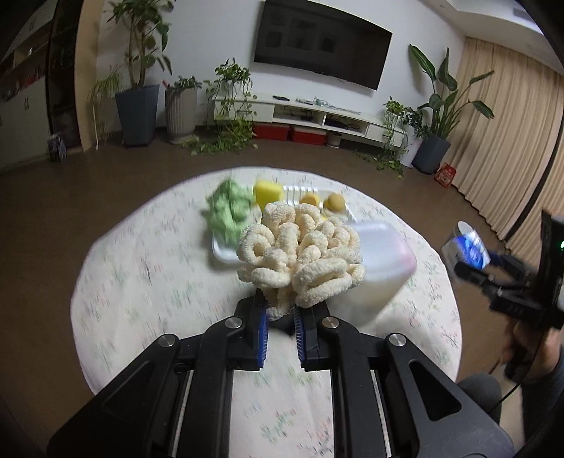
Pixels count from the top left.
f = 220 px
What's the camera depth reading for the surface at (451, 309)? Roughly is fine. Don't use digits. thirty-one centimetres
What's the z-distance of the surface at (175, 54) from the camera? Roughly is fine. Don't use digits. one hundred twenty-nine centimetres
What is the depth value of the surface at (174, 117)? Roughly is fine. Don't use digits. one hundred forty-seven centimetres
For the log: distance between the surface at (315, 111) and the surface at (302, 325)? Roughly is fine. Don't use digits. two hundred nineteen centimetres
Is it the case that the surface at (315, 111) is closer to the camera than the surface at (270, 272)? no
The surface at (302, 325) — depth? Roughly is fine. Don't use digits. eight centimetres
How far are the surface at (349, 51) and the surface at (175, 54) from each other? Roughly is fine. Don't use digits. one hundred sixty-three centimetres
